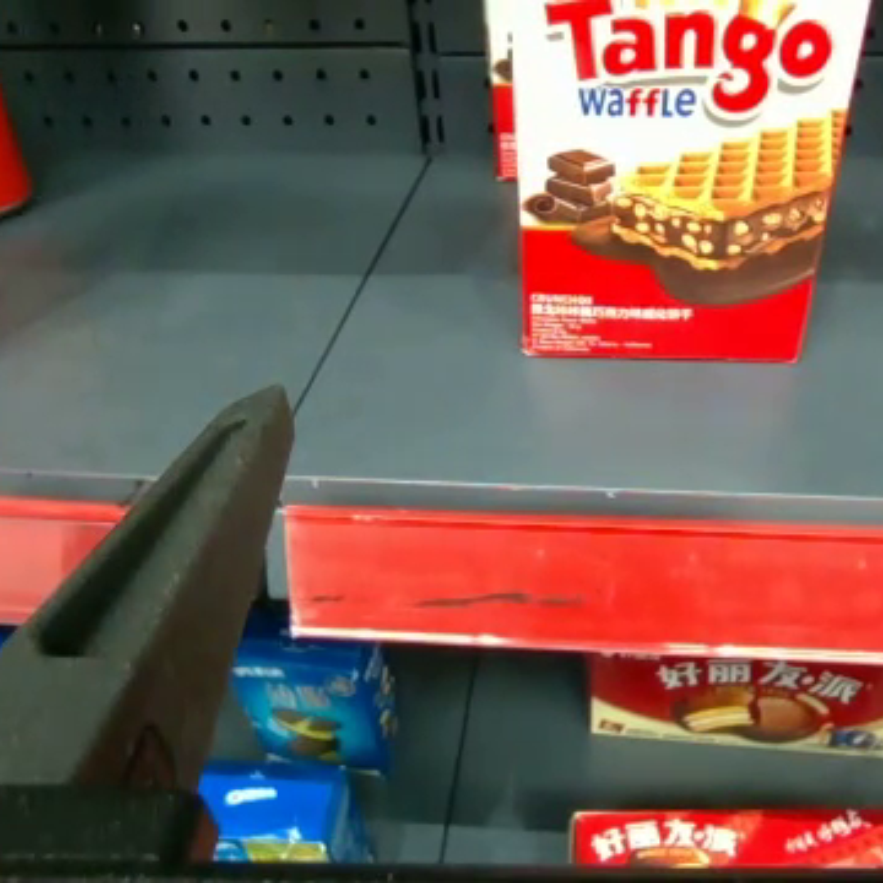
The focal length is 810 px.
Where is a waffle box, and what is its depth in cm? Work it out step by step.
Position in the image: (680, 94)
Edges: (521, 181), (835, 181)
Size in pixels = 835 − 521 = 314 px
Real size ≈ 9.5 cm
Distance = focal length × real size ÷ size in pixels = 810 × 9.5 ÷ 314 = 24.5 cm
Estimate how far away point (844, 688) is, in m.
0.562
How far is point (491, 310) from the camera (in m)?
0.314
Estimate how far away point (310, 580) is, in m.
0.232
